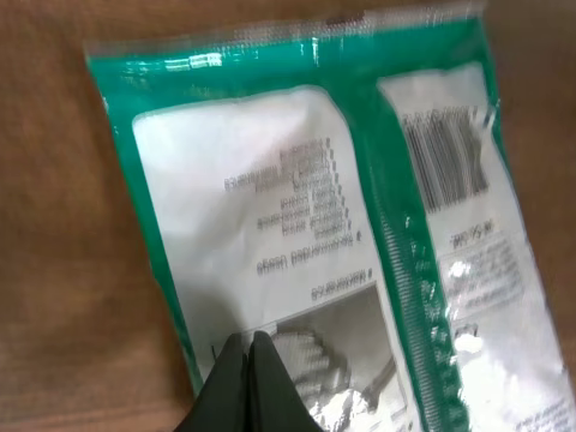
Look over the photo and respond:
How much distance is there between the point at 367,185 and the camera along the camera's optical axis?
0.135 meters

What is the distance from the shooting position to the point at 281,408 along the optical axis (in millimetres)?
62

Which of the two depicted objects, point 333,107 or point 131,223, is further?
point 333,107

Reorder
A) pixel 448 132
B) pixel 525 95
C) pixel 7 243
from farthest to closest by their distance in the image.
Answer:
pixel 525 95, pixel 448 132, pixel 7 243

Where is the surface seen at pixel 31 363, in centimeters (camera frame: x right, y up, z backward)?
(-6.8, -3.9, -9.7)

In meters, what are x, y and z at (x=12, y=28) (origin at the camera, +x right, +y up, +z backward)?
(-0.078, 0.053, -0.103)

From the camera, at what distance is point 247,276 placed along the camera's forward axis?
0.394 feet

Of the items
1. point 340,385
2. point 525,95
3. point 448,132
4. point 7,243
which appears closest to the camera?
point 7,243

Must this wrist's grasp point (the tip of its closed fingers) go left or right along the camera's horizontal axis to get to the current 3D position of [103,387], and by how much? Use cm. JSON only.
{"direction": "left", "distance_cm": 4.1}

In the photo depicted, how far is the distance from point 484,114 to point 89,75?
0.470 ft

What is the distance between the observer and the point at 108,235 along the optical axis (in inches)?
4.23

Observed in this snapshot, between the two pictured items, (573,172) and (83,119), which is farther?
(573,172)

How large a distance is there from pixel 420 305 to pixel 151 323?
0.297 ft

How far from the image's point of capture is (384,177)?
13.7cm

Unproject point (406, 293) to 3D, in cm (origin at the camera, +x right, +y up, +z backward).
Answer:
(4.0, -2.7, -13.8)

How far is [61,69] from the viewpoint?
10.7 cm

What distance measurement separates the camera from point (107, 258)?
107 millimetres

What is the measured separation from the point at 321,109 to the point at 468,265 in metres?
0.082

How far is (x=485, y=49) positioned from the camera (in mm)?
162

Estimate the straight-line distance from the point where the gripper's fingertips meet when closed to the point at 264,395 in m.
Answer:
0.029

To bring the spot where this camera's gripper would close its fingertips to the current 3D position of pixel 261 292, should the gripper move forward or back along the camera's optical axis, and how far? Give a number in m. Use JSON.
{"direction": "forward", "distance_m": 0.026}

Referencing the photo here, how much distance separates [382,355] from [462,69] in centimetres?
11.0

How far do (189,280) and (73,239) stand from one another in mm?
34

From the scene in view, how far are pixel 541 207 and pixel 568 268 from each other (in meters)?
0.028

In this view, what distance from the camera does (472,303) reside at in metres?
0.153

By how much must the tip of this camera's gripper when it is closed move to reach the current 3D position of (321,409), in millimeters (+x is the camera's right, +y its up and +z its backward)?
(19, -24, -21)

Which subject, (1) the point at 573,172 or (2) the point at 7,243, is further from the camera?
(1) the point at 573,172
